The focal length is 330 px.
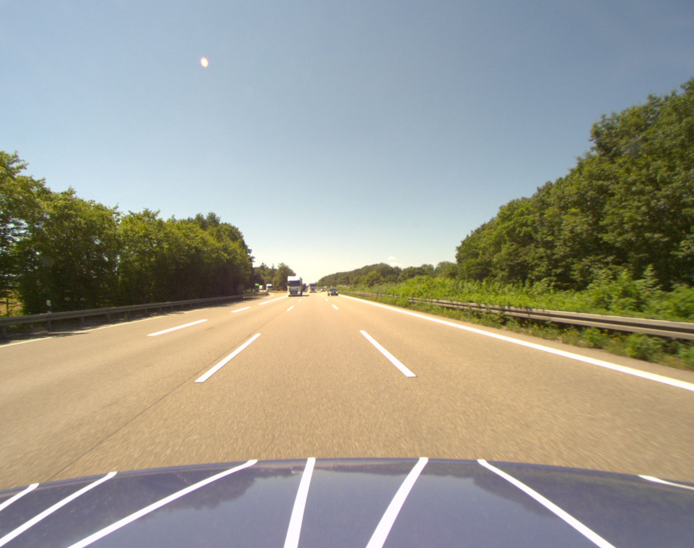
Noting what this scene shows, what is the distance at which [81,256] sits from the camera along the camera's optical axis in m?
17.9

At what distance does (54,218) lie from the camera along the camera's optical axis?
1402 cm

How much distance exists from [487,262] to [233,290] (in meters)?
57.3

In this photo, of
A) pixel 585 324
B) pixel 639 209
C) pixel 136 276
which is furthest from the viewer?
pixel 639 209

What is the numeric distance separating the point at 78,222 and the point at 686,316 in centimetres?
2278

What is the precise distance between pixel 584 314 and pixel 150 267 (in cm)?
2888

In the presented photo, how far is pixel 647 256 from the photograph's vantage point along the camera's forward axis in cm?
3342

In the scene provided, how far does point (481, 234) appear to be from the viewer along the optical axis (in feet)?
257

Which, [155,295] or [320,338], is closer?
[320,338]

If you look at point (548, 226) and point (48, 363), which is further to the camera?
point (548, 226)

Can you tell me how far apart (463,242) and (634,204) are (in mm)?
49525

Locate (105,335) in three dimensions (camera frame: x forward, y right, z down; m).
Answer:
(11.94, -9.56, 2.43)

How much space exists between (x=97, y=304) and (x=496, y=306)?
21.6 m

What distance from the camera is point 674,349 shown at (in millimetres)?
7381

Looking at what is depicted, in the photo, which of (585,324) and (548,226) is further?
(548,226)

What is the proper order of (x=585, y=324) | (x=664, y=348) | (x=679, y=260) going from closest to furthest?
(x=664, y=348) < (x=585, y=324) < (x=679, y=260)

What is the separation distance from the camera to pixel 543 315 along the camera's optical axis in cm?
1029

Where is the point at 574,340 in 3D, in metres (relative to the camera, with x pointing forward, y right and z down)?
(9.16, 5.76, 1.74)

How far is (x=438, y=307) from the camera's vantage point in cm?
1870

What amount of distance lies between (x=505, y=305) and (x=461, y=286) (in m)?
6.36

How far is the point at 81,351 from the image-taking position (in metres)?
8.70

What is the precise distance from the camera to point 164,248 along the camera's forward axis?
25.8 metres

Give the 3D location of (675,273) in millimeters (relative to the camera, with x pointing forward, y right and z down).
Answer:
(31001, 27071, 127)
